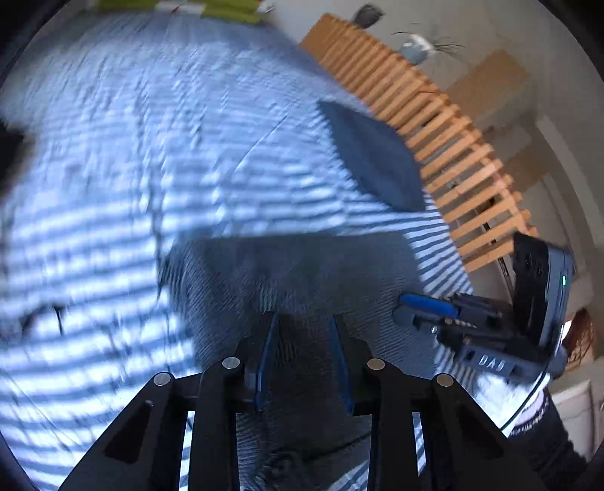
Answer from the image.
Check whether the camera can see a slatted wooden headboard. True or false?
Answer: true
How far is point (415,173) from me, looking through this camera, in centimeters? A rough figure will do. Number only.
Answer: 48
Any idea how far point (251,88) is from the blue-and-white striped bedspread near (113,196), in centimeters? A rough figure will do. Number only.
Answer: 35
